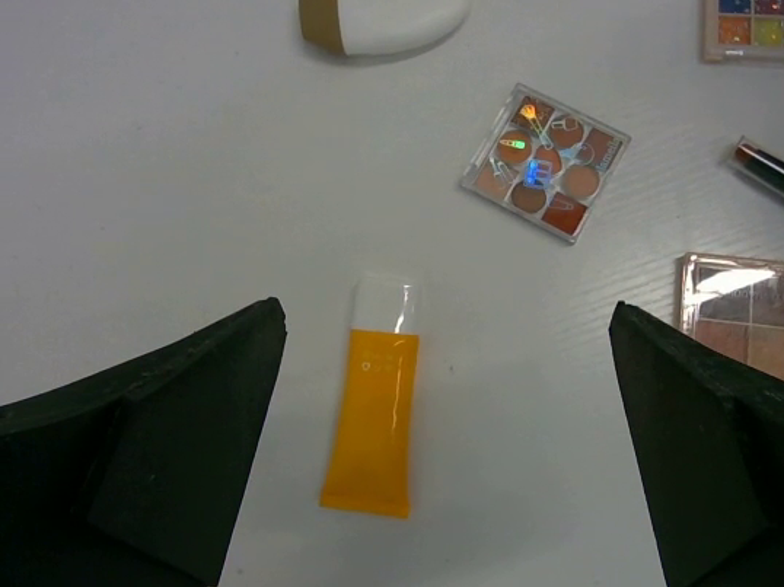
Verify: width of the peach palette at (x=545, y=160) > 200 millimeters?
Answer:
no
How far is the peach palette at (x=545, y=160) from me, looking through this camera? Tell me briefly.
Answer:
314 millimeters or so.
